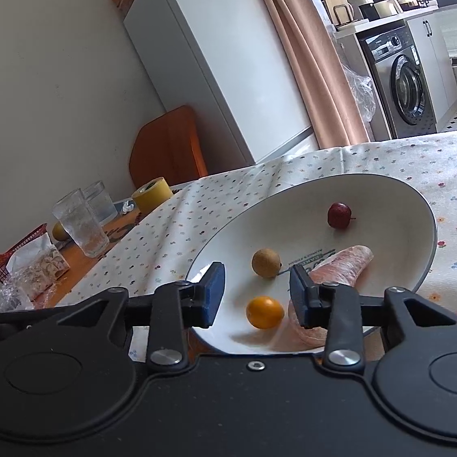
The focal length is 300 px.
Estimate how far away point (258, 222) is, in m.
0.305
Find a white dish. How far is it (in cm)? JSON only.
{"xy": [394, 219], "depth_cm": 22.2}
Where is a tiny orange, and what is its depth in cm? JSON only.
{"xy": [263, 311], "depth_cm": 19.0}
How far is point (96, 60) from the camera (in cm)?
115.5
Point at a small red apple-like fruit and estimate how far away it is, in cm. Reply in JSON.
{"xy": [338, 212], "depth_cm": 25.8}
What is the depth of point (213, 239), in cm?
29.1
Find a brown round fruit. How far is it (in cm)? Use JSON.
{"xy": [266, 261], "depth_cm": 25.0}
